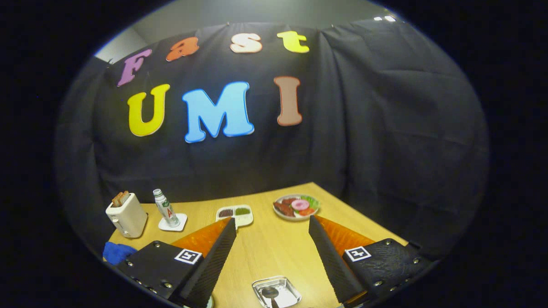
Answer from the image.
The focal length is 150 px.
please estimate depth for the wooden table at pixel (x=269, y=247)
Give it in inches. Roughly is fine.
approx. 15 in
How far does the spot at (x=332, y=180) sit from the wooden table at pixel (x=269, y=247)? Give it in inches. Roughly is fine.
approx. 22 in
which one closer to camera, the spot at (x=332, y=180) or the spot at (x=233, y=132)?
the spot at (x=233, y=132)
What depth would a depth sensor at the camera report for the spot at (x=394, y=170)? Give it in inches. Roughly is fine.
approx. 19 in
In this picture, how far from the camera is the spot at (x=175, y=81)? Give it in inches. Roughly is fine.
approx. 20 in
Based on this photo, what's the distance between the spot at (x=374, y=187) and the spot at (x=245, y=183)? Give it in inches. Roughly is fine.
approx. 26 in
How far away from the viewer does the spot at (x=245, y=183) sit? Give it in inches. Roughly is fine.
approx. 28 in
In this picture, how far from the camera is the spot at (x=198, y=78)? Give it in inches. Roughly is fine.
approx. 21 in
